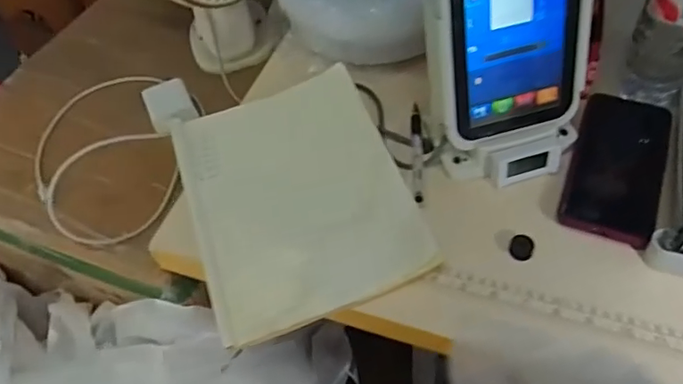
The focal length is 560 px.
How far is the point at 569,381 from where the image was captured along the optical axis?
14.26 inches

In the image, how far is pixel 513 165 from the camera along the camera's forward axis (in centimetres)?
50.1

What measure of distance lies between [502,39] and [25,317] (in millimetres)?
691

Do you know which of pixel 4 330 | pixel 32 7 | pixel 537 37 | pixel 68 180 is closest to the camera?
pixel 537 37

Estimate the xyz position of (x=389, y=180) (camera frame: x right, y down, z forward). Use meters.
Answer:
(0.044, -0.011, 0.514)

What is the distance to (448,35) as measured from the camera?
0.447 meters

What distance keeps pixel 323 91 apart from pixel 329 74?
24 millimetres

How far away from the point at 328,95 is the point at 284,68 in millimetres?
96

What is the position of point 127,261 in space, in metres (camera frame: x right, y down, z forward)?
(-0.223, 0.073, 0.593)

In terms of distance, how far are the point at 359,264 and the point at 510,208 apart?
147 millimetres

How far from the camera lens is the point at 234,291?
471mm

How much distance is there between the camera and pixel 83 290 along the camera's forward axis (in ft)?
2.369

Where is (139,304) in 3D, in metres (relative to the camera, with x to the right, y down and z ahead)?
(-0.221, 0.123, 0.620)

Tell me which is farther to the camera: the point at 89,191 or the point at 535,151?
the point at 89,191

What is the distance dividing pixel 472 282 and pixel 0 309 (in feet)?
2.058

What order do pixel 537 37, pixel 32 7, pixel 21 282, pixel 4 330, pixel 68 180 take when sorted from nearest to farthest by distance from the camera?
pixel 537 37 → pixel 68 180 → pixel 4 330 → pixel 21 282 → pixel 32 7

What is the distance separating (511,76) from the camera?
0.478 m

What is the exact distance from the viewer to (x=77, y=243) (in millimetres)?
597

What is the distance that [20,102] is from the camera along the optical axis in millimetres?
764

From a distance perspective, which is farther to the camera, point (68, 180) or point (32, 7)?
point (32, 7)

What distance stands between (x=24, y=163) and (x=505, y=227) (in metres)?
0.581

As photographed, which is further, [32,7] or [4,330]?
[32,7]

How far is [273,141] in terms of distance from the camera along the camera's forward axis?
0.562 m
